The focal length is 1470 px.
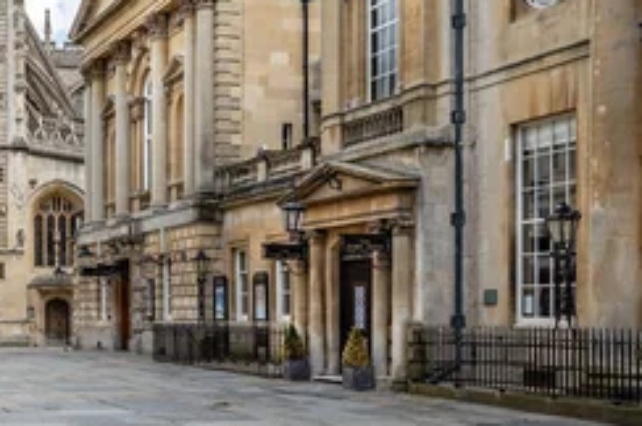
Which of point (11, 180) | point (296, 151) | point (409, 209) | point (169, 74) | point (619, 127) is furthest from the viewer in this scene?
point (11, 180)

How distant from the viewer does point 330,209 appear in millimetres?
27904

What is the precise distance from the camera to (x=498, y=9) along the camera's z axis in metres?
23.6

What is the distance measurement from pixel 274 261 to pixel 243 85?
6.09m

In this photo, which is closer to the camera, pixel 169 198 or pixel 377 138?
pixel 377 138

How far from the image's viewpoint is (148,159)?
143ft

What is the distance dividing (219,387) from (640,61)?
35.2ft

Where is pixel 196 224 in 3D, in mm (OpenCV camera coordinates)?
(-3258, 309, 38117)

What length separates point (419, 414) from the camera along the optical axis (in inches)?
781

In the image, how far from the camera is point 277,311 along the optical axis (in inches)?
1322

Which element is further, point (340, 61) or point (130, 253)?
point (130, 253)

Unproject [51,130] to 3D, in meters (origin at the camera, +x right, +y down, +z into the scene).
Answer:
(-11.63, -3.58, 62.62)

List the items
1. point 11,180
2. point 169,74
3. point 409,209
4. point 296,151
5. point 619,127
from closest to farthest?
1. point 619,127
2. point 409,209
3. point 296,151
4. point 169,74
5. point 11,180

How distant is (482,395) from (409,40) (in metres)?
6.90

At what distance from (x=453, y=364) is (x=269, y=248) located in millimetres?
7174

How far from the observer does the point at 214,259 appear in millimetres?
37638

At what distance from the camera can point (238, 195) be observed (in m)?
35.8

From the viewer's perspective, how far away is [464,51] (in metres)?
24.4

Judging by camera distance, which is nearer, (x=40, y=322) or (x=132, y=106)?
(x=132, y=106)

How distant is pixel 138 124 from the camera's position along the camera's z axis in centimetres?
4496

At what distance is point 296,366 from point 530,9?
30.3 ft

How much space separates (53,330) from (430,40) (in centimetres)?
3985

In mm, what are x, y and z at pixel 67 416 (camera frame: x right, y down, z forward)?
(-3355, 2700, 19232)
